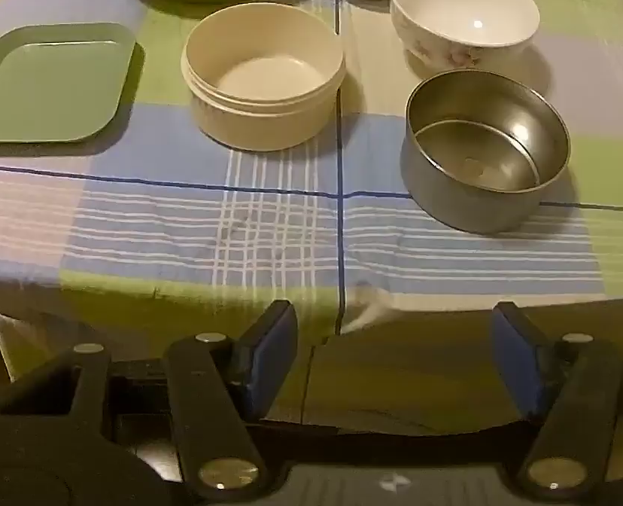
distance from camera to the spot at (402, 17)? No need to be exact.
38 centimetres
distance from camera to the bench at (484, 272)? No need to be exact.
34 centimetres
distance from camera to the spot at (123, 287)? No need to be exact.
33 centimetres
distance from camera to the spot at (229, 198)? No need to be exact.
37 centimetres
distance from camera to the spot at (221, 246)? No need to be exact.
35 centimetres
